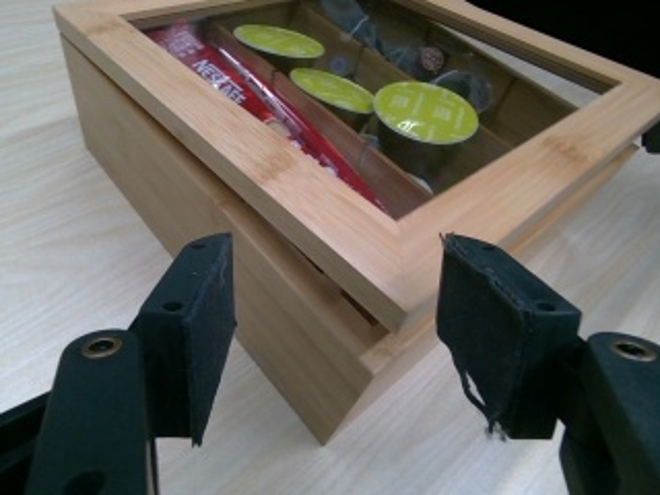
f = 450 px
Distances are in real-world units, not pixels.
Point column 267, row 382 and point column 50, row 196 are 0.163 m apart.
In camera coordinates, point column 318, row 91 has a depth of 0.228 m.
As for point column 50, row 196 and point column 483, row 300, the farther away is point column 50, row 196.
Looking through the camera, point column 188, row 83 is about 0.179 m away.
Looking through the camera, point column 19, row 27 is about 0.343 m away.
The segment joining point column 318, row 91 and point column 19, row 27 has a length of 0.288 m.
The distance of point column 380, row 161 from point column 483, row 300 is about 0.130 m.
